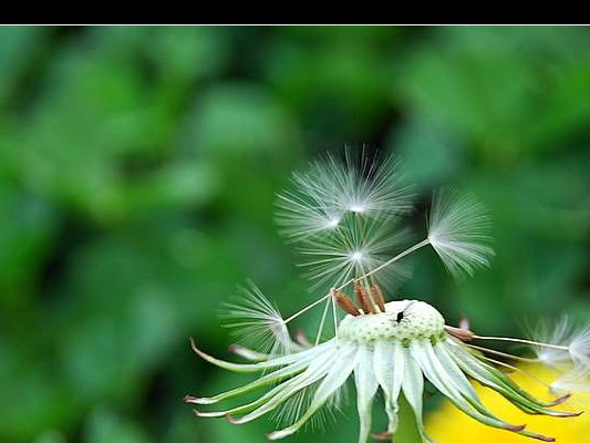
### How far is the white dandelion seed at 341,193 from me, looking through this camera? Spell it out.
sixteen centimetres

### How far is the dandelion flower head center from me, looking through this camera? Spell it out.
fourteen centimetres

